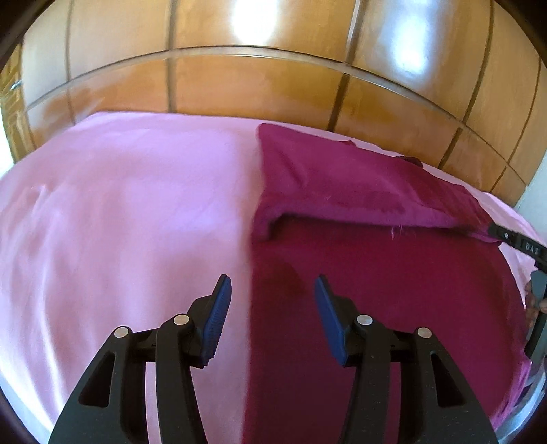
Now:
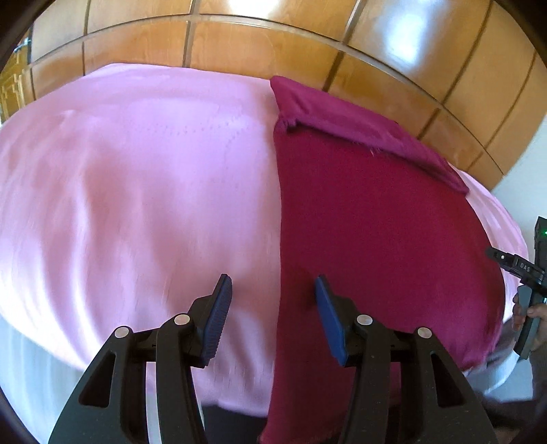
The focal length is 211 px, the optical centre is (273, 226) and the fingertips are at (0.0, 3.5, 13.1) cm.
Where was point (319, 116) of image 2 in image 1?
[318, 191]
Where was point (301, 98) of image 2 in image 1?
[294, 161]
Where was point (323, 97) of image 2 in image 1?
[325, 151]
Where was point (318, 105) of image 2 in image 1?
[316, 168]
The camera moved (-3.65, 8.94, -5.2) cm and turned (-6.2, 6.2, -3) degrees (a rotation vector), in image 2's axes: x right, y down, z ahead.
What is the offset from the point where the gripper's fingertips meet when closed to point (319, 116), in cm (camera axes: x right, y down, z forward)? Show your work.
Same point in image 1: (318, 191)
Lens distortion: too large to triangulate
Depth ≈ 22.6 cm
Right of the camera ≈ 5.6 cm
Down from the camera ≈ -13.2 cm
Offset = (right, down, depth) − fingertips = (5.6, -13.2, 22.6) − (0.0, 3.5, 13.1) = (5.6, -16.7, 9.5) cm
If I closed now, would that point be between the fingertips? no
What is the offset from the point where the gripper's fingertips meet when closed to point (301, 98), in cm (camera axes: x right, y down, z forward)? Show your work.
Same point in image 1: (294, 161)
Lens distortion: too large to triangulate
Depth ≈ 23.8 cm
Right of the camera ≈ 3.7 cm
Down from the camera ≈ -16.8 cm
Offset = (right, down, depth) − fingertips = (3.7, -16.8, 23.8) − (0.0, 3.5, 13.1) = (3.7, -20.3, 10.7) cm
If I closed now, would that point be between the fingertips? no
